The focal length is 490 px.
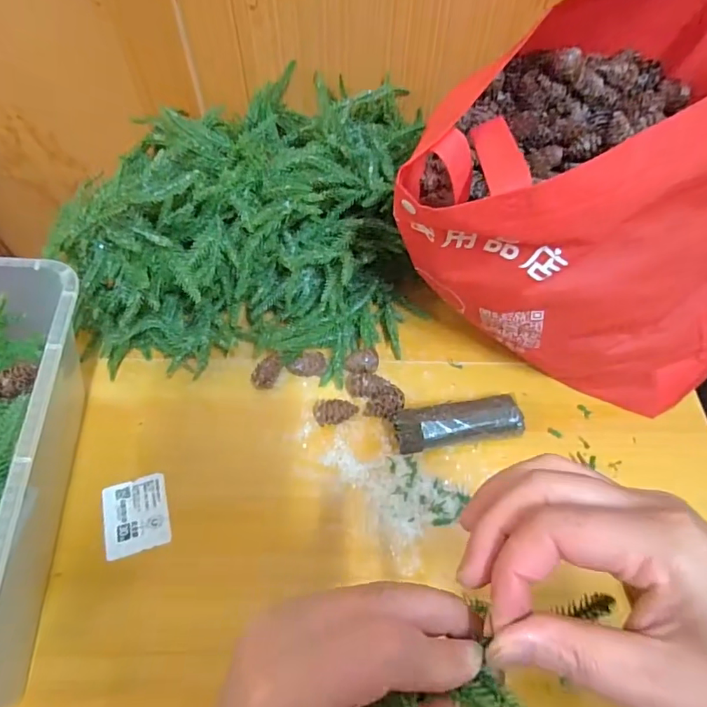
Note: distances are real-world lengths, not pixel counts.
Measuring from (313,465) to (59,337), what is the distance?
21.2 cm

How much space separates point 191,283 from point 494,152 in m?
0.244

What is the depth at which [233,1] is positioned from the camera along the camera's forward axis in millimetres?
491

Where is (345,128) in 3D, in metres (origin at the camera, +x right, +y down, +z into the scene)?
(-0.008, -0.224, 0.490)

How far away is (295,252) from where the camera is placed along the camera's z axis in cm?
43.1

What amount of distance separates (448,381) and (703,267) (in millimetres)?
217

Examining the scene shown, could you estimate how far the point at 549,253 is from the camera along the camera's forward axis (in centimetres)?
33.0

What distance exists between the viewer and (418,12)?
1.638 ft

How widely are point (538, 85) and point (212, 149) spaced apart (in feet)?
1.037

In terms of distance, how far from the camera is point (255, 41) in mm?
521

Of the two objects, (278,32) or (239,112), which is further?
(239,112)

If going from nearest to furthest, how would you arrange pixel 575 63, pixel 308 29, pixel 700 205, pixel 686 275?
pixel 700 205 < pixel 686 275 < pixel 575 63 < pixel 308 29

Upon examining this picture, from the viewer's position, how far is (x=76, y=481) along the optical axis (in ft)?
1.319

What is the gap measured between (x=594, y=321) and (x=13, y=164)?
2.348ft

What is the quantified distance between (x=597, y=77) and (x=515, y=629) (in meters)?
0.499

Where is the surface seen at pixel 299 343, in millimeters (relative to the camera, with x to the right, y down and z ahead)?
(-49, -9, 447)

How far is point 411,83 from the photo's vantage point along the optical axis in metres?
0.556

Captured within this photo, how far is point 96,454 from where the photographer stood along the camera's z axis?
1.371 feet

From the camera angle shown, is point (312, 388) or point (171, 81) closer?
point (312, 388)

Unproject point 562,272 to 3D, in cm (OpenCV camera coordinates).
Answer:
(14.3, -5.5, 33.7)

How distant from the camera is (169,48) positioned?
0.528m

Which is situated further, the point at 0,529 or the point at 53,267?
the point at 53,267

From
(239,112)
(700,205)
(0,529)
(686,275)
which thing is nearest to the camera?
(0,529)
